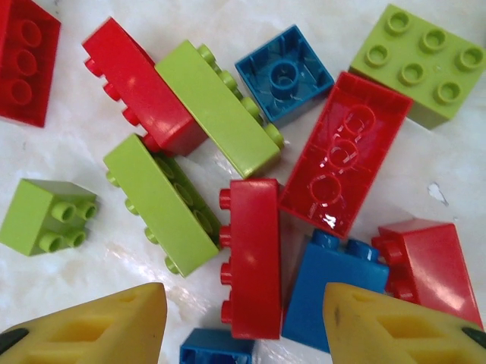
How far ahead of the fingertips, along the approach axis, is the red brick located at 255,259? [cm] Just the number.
2.6
